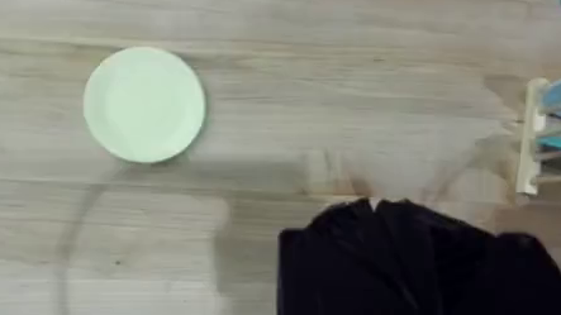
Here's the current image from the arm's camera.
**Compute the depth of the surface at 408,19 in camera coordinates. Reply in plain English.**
The range from the camera to the surface at 408,19 is 50.9 centimetres.

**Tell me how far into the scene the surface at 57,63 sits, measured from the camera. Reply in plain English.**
The scene depth at the surface at 57,63 is 44.8 centimetres.

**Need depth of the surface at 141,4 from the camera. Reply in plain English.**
The surface at 141,4 lies at roughly 46.8 centimetres from the camera.

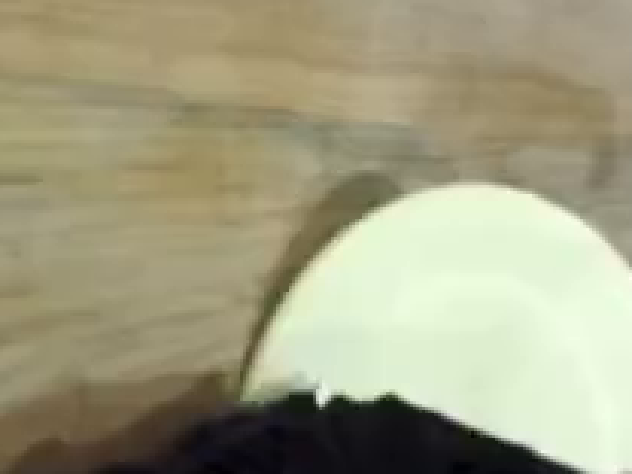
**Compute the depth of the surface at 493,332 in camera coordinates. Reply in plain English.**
The range from the camera to the surface at 493,332 is 22.6 centimetres.

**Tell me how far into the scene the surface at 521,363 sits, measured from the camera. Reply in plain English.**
The scene depth at the surface at 521,363 is 22.8 centimetres.

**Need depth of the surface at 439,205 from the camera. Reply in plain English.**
The surface at 439,205 lies at roughly 21.8 centimetres from the camera.

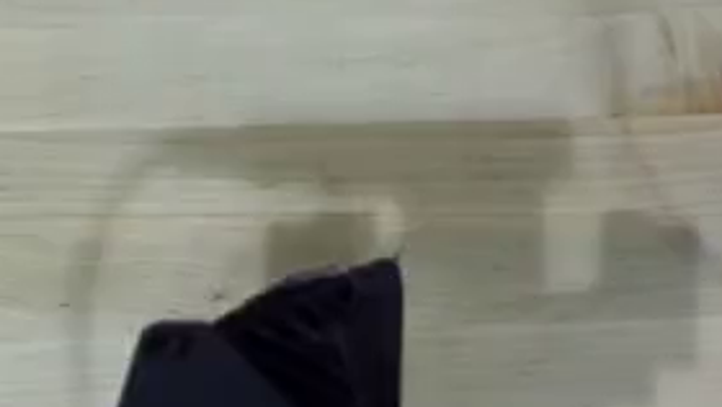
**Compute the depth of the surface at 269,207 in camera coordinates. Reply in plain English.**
The range from the camera to the surface at 269,207 is 41.8 centimetres.

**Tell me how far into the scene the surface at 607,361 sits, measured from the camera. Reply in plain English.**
The scene depth at the surface at 607,361 is 41.6 centimetres.

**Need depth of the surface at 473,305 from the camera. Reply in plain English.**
The surface at 473,305 lies at roughly 41.7 centimetres from the camera.

